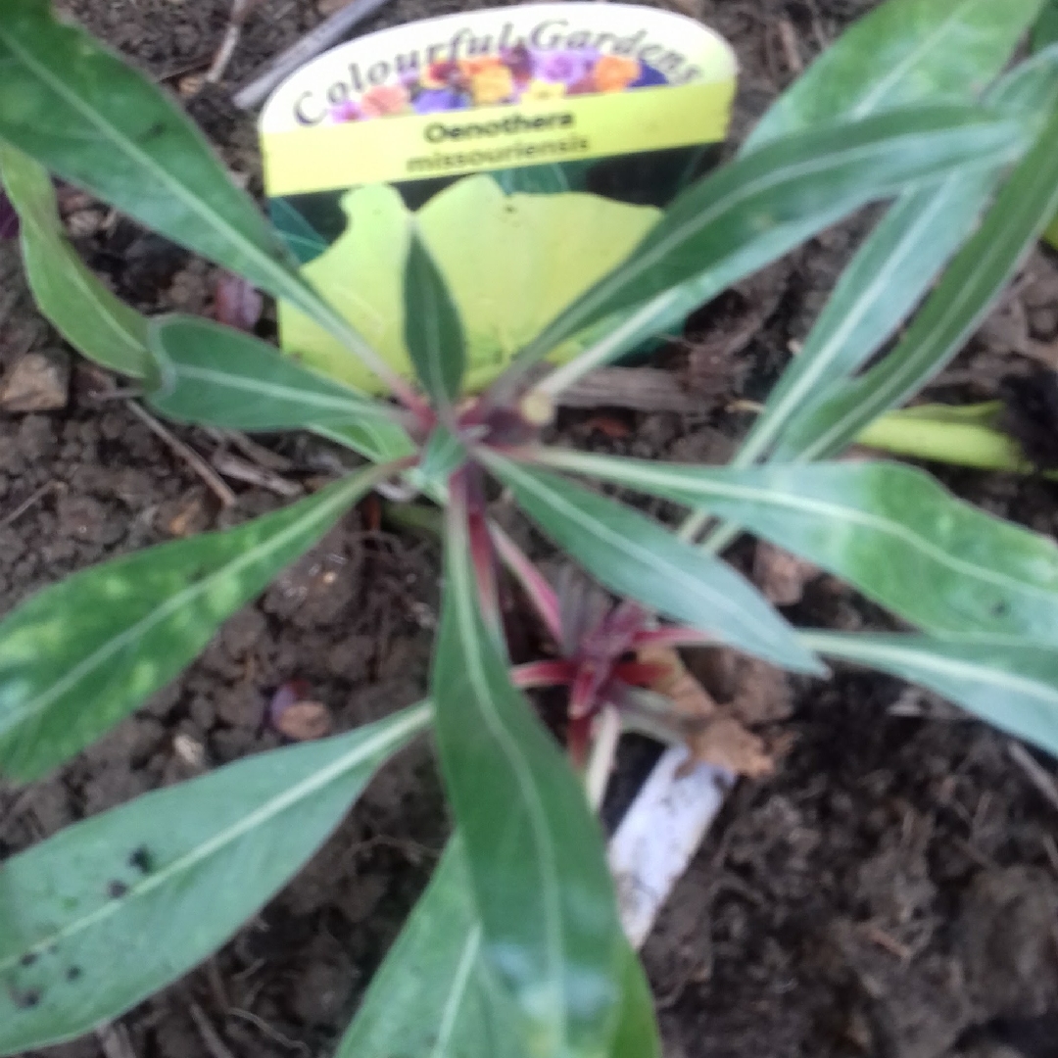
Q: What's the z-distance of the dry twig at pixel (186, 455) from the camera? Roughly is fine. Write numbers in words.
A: twenty-six centimetres
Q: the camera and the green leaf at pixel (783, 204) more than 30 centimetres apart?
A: no
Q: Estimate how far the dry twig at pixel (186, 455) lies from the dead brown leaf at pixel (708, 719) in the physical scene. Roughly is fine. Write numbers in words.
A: nine centimetres
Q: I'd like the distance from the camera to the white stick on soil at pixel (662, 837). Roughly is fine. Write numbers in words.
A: twenty-four centimetres
